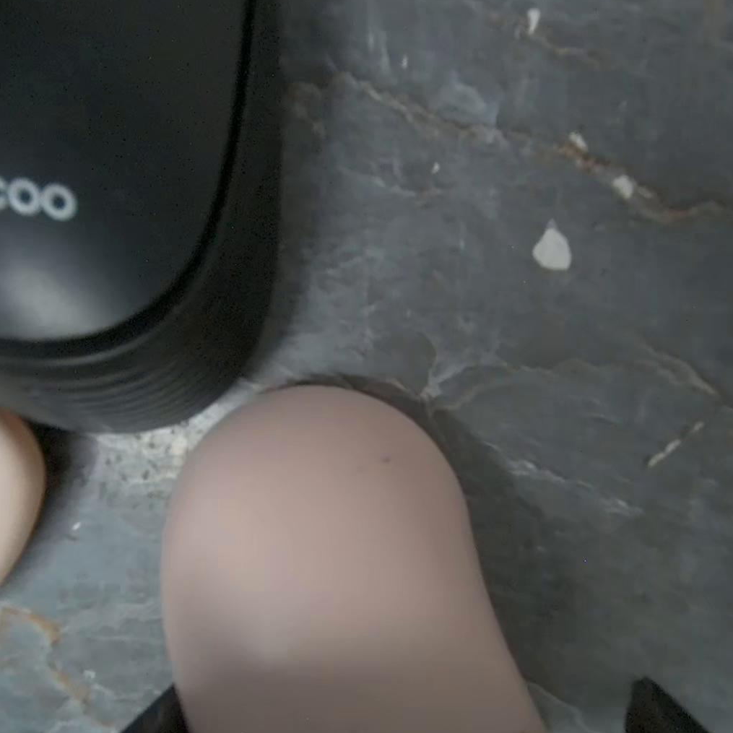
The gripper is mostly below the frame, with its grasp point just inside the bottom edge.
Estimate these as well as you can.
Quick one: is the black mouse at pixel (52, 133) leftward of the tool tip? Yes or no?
Yes
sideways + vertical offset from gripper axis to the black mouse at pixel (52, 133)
4.8 cm left / 9.1 cm up
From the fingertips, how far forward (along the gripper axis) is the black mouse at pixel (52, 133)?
0.8 cm
